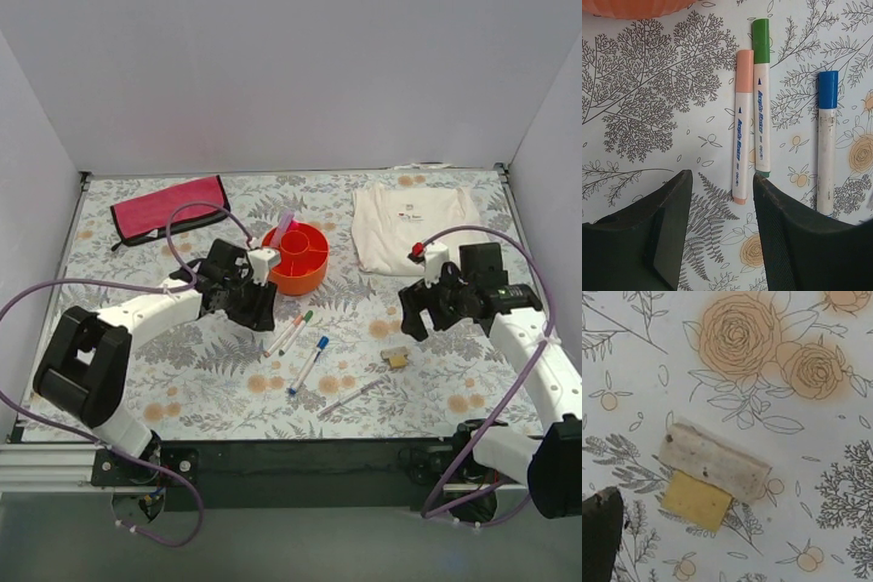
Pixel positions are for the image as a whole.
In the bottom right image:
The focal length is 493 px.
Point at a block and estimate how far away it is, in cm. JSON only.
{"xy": [713, 473], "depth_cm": 24.4}
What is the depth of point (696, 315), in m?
0.243
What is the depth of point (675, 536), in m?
0.267
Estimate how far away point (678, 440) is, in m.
0.244
